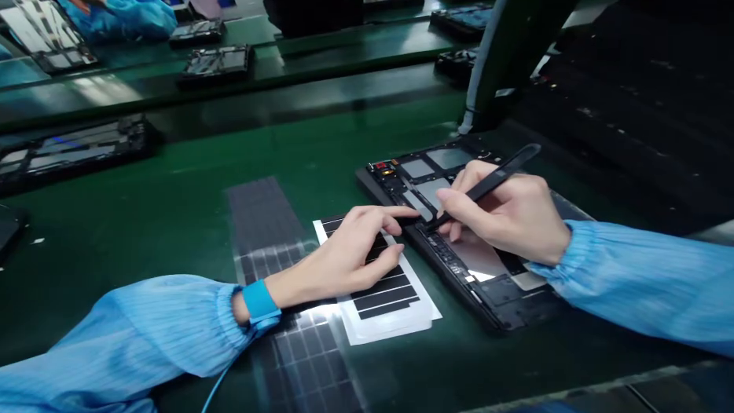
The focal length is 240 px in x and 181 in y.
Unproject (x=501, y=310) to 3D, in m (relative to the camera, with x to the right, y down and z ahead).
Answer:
(0.098, 0.102, 0.186)

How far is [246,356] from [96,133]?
1.808 ft

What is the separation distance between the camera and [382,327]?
0.636ft

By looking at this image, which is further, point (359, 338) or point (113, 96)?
point (113, 96)

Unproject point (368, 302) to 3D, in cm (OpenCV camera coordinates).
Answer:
(0.0, 11.1, 20.7)

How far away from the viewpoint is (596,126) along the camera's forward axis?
0.277 metres

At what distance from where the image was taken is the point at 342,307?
205 mm

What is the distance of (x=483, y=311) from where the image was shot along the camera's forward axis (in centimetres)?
18.8

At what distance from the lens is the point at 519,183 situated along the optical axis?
6.79 inches

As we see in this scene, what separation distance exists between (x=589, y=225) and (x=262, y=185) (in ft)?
1.062

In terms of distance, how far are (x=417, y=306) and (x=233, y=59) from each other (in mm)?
801

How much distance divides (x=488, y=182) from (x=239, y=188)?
0.930 feet

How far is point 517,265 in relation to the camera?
214 mm

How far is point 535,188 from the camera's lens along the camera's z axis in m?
0.172

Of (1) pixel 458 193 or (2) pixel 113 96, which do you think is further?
(2) pixel 113 96

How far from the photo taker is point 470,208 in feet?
0.602

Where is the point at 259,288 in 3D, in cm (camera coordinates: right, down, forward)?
(-8.8, 8.9, 18.6)

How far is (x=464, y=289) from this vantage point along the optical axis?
20.0 cm

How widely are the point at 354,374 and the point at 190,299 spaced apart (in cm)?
14.5

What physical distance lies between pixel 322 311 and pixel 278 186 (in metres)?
0.205
